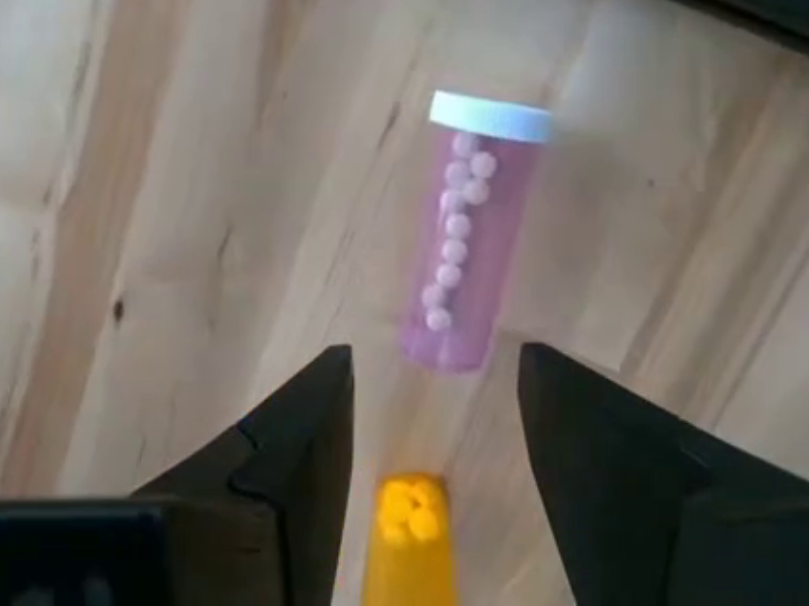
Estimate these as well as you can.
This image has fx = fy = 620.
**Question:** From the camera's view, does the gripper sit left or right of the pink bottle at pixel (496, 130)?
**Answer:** Left

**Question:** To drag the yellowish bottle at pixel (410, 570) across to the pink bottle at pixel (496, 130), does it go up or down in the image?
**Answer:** Up

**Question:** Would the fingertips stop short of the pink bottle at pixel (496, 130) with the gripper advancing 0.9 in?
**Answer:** Yes

